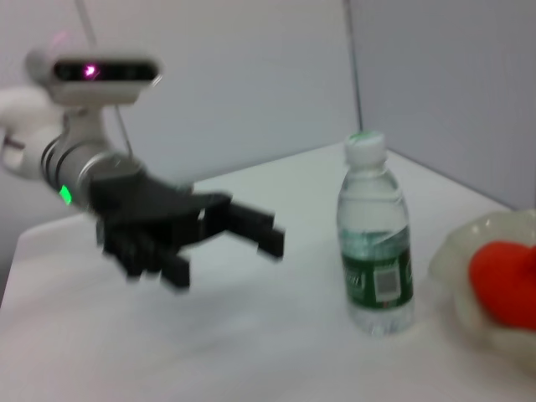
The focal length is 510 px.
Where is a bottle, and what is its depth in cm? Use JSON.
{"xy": [375, 243], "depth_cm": 40.8}
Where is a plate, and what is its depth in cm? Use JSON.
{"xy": [455, 261], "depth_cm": 45.6}
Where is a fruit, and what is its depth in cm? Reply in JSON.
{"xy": [507, 281], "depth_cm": 41.2}
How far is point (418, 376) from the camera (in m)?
0.402
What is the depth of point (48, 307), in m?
0.578
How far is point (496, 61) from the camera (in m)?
0.563
